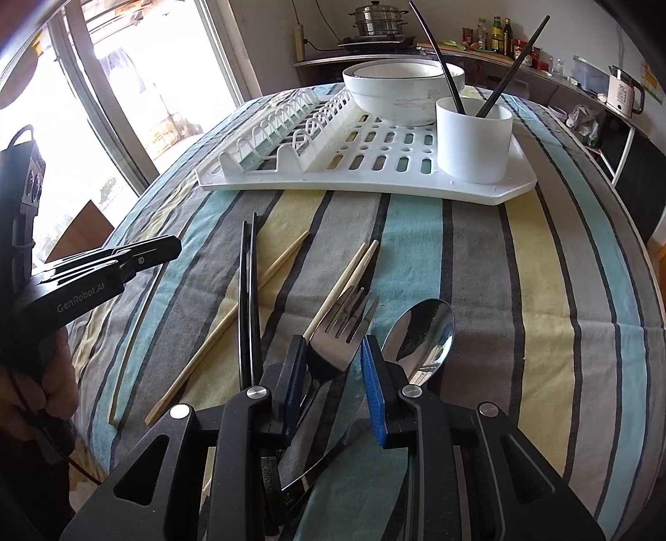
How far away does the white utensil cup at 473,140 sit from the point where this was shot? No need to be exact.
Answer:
15 cm.
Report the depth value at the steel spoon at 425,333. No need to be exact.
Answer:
12 cm.
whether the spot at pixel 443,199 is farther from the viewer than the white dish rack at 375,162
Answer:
Nope.
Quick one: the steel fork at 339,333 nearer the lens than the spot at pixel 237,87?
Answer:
Yep.
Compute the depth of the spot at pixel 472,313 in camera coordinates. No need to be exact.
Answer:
14 cm.
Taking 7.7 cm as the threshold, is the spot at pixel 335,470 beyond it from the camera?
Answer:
Yep.
